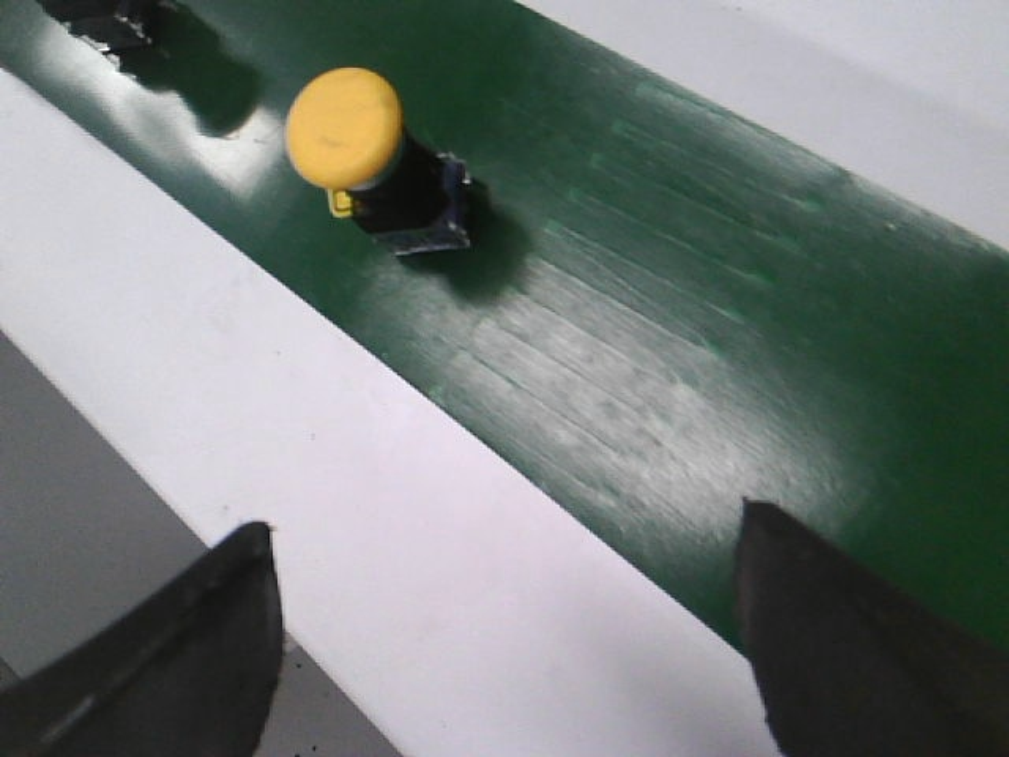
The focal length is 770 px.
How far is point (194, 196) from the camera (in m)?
0.34
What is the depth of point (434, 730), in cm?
33.3
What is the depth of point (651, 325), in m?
0.27
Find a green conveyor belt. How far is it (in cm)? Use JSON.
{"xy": [691, 319], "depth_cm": 26.5}
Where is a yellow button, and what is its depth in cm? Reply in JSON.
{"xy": [344, 119], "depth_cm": 21.8}
